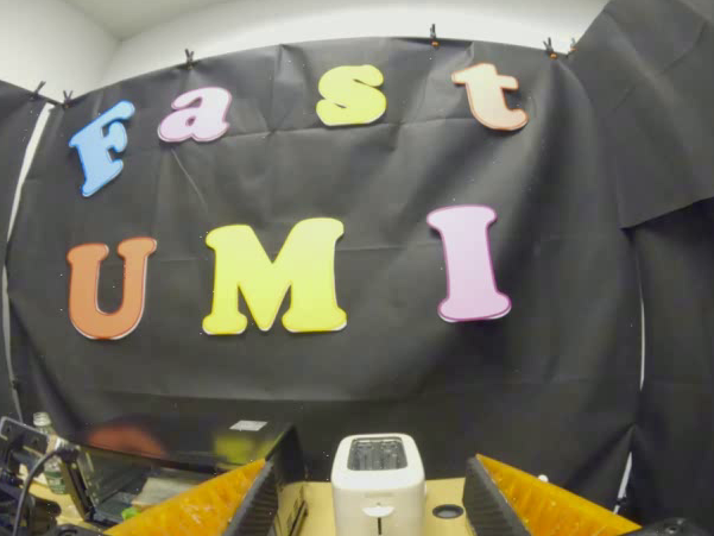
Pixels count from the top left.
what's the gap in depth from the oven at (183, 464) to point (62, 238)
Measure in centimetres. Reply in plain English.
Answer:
Point (62, 238) sits 58.5 centimeters further back.
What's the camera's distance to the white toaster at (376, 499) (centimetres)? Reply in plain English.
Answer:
About 38.8 centimeters.
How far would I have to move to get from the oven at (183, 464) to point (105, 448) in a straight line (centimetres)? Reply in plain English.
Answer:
Looks like 14.7 centimeters.
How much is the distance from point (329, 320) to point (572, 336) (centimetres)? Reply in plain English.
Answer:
My estimate is 57.0 centimeters.
